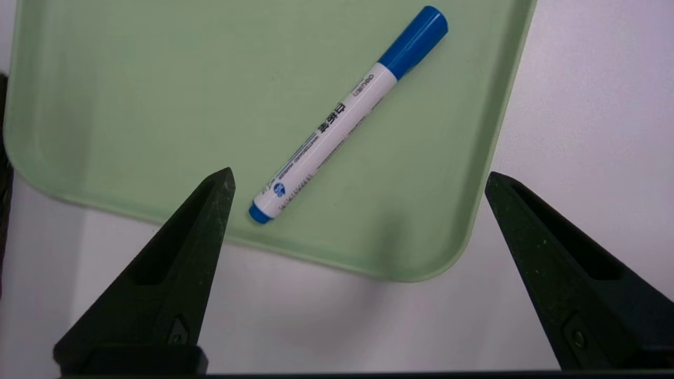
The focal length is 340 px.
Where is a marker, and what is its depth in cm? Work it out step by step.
Position in the image: (347, 113)
Edge pixels: (336, 107), (357, 125)
Span in the image = √((357 − 336)² + (125 − 107)²) = 28 px
True span ≈ 1.5 cm
Depth = focal length × true span / span in the image = 340 × 1.5 / 28 = 18.2 cm
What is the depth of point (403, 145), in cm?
19.1
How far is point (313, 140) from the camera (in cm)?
18.0
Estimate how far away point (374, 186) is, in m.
0.194
